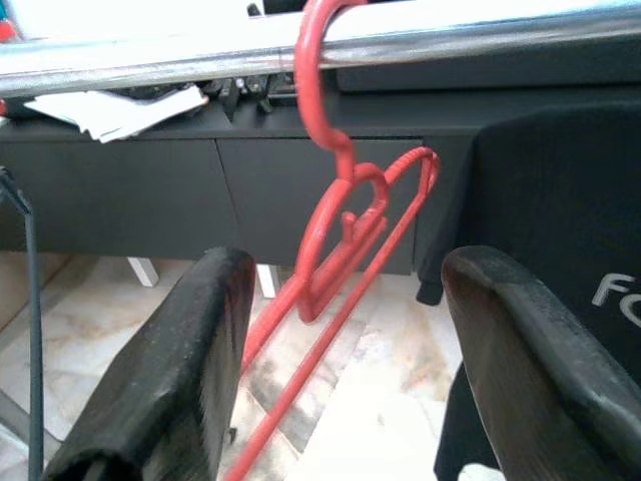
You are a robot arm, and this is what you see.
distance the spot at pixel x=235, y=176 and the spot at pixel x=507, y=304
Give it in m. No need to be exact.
0.73

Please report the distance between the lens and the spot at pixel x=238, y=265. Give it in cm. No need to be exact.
9

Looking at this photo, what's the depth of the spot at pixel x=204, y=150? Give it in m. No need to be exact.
0.74

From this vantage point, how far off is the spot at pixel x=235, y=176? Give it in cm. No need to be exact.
77

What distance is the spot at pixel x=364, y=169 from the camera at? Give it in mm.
205

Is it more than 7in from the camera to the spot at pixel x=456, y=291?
no

